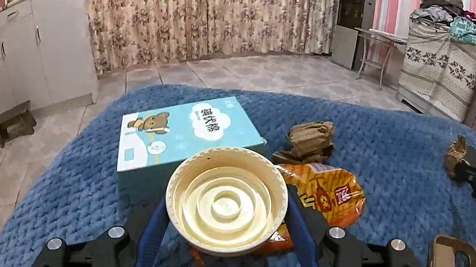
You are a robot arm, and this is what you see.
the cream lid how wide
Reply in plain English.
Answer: roughly 2.2 inches
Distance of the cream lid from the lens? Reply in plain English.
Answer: It's 4.2 inches away.
